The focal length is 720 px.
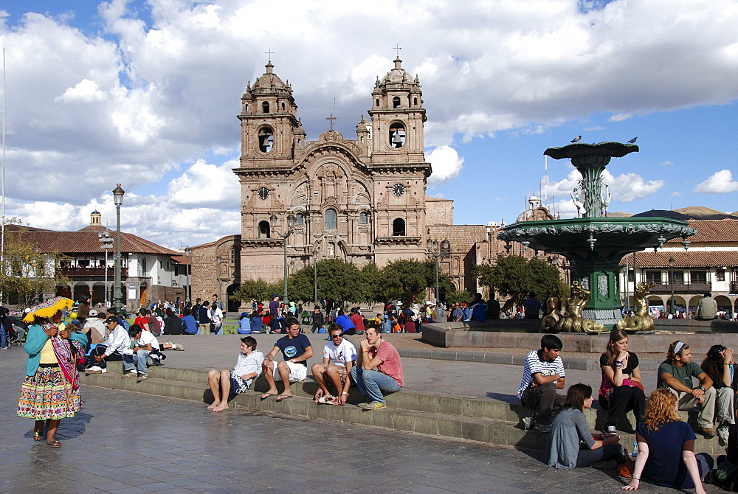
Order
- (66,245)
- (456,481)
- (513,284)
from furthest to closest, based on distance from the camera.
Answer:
(66,245) → (513,284) → (456,481)

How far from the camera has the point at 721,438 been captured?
7.15 m

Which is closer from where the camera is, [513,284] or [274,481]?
[274,481]

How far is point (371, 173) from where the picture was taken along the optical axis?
59.9m

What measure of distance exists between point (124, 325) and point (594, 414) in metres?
10.7

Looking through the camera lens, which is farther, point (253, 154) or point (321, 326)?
point (253, 154)

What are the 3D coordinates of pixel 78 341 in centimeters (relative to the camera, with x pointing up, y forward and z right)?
(-174, 1325, -532)

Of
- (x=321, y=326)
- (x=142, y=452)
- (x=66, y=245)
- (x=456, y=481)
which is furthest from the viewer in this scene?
(x=66, y=245)

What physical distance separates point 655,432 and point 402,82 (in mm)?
55585

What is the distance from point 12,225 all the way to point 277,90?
104 ft

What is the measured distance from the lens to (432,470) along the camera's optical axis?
6945 mm

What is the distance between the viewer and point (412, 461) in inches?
287

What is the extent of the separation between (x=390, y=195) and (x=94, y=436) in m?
51.6

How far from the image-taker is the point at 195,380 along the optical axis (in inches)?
480

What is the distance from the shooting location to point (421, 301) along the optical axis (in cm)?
5678

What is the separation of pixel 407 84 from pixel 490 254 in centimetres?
1676

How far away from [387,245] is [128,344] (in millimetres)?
46113

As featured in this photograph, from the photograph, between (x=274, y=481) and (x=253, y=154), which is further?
(x=253, y=154)

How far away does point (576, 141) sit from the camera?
16.5 metres

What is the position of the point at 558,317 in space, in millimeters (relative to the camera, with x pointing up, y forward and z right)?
(-1548, 15891, 4158)

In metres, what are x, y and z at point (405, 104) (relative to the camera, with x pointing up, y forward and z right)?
(11.75, 59.53, 3.01)

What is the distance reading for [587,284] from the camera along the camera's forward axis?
16.2 m

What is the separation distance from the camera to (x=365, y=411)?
9164 mm
